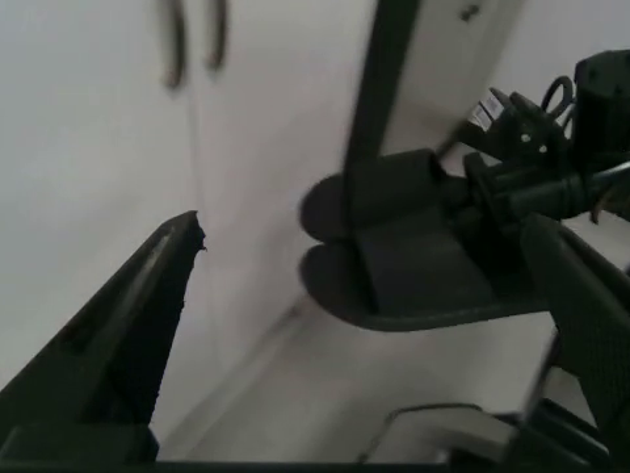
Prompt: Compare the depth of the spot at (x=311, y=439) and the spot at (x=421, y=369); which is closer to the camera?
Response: The spot at (x=311, y=439).

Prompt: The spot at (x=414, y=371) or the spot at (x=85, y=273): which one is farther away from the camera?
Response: The spot at (x=414, y=371).

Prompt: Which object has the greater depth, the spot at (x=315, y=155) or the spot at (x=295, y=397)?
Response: The spot at (x=295, y=397).

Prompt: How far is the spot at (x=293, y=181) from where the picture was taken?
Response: Approx. 14 in.

